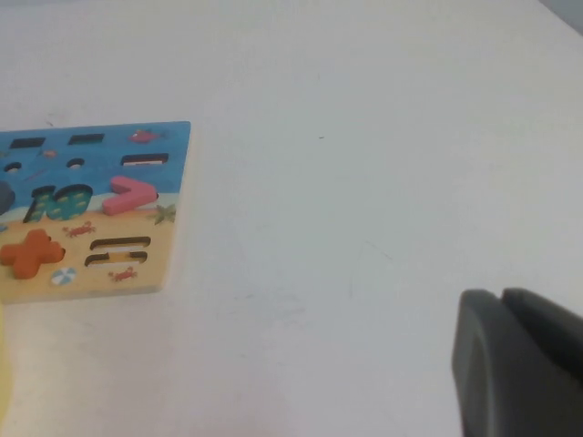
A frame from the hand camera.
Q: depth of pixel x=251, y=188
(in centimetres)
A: 37.7
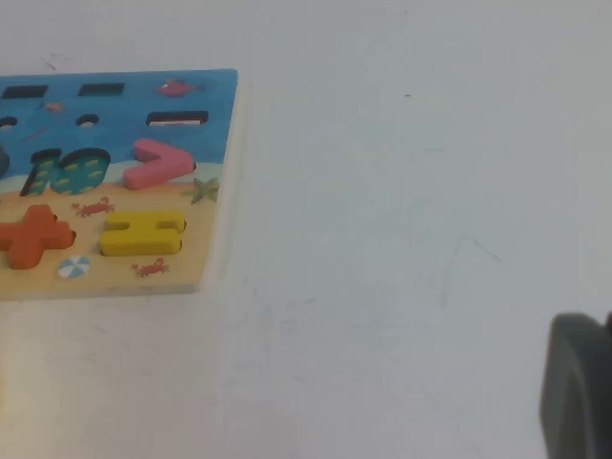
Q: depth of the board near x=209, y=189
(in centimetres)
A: 35.7
